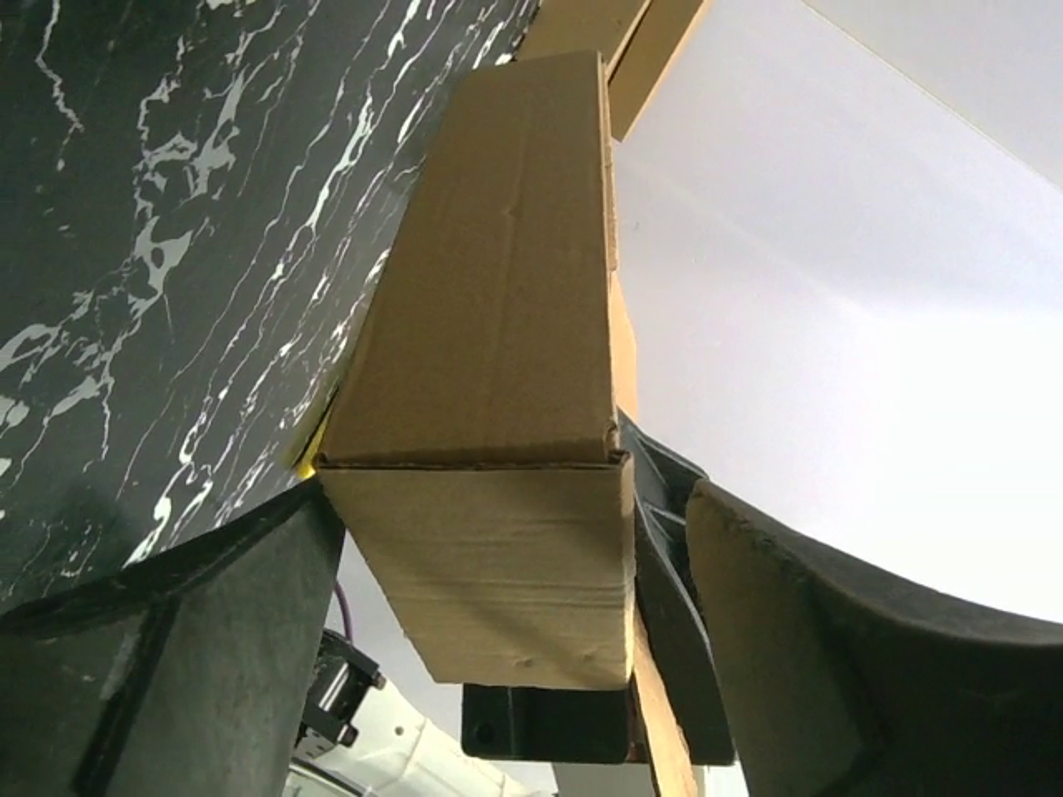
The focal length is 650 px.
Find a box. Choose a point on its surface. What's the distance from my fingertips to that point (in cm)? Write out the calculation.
Where the fingertips would meet: pixel (511, 486), depth ≈ 14.9 cm
Box: pixel (474, 469), depth ≈ 10.2 cm
Forward = object depth - fingertip depth = 10.2 - 14.9 = -4.7 cm
Right of the fingertips ≈ -0.5 cm
Down from the fingertips ≈ -0.9 cm
Distance = √(forward² + right² + down²) = √((-4.7)² + (-0.5)² + (-0.9)²) = 4.8 cm
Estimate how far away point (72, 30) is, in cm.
12.8
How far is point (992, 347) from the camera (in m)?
0.755
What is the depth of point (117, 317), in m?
0.198
